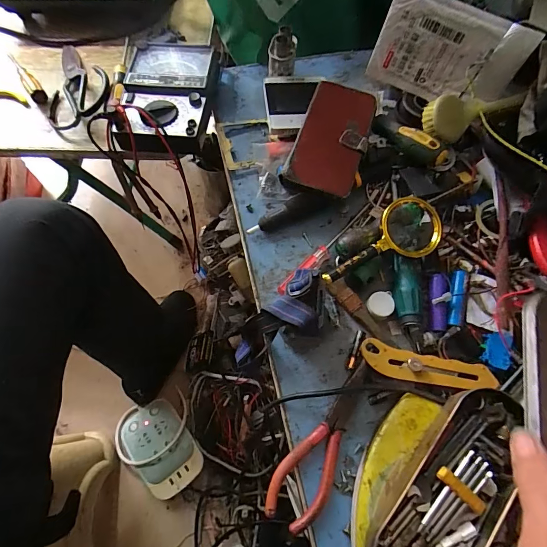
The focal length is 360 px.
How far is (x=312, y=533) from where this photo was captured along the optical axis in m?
0.331

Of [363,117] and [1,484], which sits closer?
[1,484]

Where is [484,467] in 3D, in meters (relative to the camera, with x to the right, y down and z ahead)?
(0.173, 0.159, 0.297)

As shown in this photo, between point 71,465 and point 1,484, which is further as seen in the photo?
point 71,465

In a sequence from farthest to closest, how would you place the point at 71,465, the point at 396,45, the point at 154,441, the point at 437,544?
the point at 154,441 → the point at 71,465 → the point at 396,45 → the point at 437,544

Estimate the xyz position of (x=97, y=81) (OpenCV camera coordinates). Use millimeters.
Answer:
(-258, -281, 533)

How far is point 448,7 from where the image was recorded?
40.7 cm

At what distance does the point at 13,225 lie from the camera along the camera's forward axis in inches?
15.04

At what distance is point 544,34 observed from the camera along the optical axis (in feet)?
1.278

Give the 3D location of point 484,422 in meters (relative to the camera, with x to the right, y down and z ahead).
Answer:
(0.185, 0.131, 0.319)

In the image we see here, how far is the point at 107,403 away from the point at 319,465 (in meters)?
0.630

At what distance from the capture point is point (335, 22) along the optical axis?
78.6 centimetres

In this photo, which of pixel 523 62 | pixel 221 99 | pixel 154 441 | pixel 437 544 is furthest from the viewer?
pixel 154 441

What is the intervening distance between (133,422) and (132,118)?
601 mm

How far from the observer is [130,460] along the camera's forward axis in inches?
28.35

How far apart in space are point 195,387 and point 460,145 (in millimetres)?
667

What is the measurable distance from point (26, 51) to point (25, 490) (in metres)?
0.622

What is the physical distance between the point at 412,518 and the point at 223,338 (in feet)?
1.762

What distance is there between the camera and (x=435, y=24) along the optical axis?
0.426m

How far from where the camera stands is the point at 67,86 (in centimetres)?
53.0

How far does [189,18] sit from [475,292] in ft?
2.036

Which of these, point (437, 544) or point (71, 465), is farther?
point (71, 465)

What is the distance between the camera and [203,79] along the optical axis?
0.478 meters
